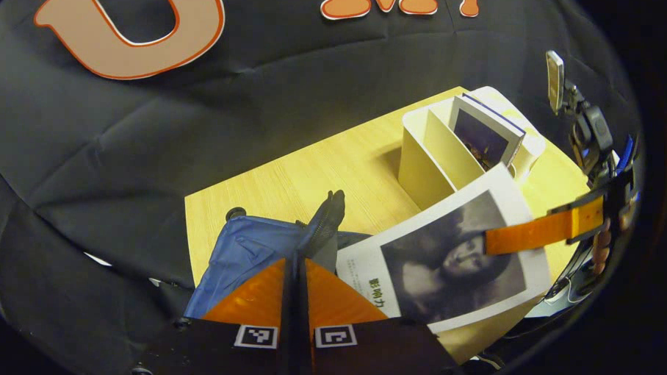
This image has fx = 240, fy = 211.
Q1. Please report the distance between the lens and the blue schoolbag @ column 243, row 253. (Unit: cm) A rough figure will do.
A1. 38

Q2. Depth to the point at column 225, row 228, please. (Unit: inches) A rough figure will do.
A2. 16

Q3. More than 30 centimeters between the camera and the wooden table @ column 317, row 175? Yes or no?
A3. yes

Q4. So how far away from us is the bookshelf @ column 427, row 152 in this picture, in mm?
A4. 438

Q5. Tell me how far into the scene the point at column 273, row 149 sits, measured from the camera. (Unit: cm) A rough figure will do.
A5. 64

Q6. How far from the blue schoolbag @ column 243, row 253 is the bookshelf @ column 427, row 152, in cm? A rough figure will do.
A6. 41

